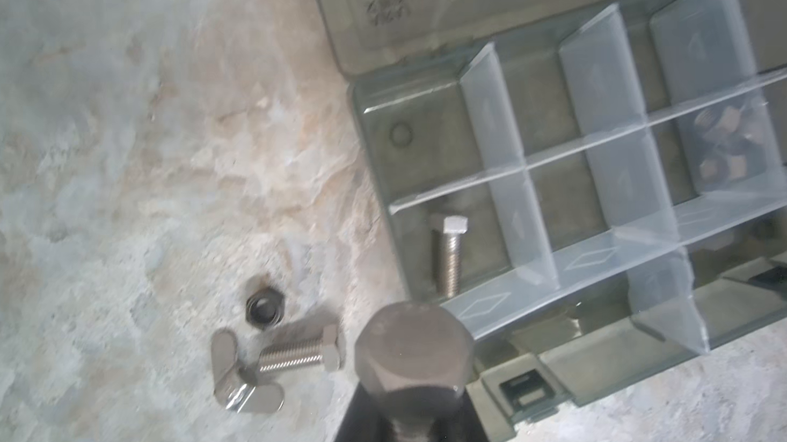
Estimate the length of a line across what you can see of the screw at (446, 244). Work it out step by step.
Physical size ≈ 5.1 cm
Opposite edges: (442, 295), (449, 215)
Size in the image = √((449 − 442)² + (295 − 215)²) = 80 px
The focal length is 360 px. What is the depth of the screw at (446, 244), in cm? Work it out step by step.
Distance from the camera = focal length × physical size / size in the image = 360 × 5.1 / 80 = 22.9 cm
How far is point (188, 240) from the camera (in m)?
0.222
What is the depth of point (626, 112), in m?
0.205
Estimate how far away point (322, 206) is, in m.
0.232
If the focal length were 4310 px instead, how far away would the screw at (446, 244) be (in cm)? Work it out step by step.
Distance from the camera = focal length × physical size / size in the image = 4310 × 5.1 / 80 = 274.8 cm
